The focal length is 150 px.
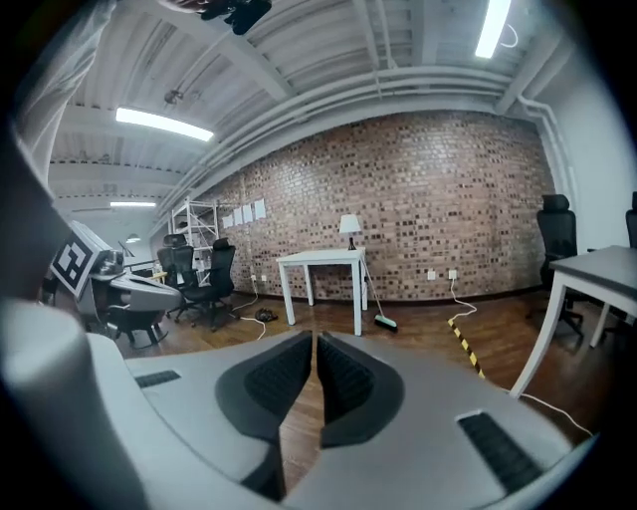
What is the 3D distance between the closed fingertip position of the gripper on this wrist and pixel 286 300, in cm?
152.6

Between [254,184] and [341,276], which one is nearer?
[341,276]

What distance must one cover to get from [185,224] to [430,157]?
158.33 inches

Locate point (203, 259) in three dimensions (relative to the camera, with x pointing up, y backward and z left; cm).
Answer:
(-9.3, -258.1, 227.0)

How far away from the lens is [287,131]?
179.0 centimetres

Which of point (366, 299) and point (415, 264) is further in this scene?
point (366, 299)

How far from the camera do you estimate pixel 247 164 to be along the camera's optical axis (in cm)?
218.1

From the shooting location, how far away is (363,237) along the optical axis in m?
1.66

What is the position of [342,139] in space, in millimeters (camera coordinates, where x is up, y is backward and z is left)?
(1408, -1563, -314)

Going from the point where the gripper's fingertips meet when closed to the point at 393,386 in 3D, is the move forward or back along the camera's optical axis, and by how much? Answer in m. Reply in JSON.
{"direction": "back", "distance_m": 0.050}

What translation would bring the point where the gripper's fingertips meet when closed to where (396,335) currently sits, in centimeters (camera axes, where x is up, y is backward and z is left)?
(-64.5, -101.8, -69.7)

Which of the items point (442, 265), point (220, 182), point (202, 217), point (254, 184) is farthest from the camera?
point (202, 217)

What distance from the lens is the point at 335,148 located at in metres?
1.62

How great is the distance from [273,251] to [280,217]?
0.51 meters

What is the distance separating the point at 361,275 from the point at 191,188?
165.87 inches

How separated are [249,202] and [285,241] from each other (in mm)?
950

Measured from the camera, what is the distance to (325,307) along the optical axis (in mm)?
1868

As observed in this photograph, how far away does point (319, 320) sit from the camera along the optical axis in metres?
1.58

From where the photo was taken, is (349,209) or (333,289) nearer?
(349,209)

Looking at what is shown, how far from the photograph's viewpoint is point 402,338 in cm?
106.4

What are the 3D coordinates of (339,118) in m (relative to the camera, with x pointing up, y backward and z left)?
(1.733, -1.501, -0.287)

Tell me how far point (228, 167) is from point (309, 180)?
178.0 centimetres

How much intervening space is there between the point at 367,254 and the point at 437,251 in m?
0.77

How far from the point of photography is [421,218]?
1.38 m

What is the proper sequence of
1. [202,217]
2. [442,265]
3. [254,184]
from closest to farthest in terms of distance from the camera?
[442,265] → [254,184] → [202,217]

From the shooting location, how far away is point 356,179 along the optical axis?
158.9cm

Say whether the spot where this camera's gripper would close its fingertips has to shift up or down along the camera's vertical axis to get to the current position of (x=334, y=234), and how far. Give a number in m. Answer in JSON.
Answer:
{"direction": "up", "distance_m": 0.297}
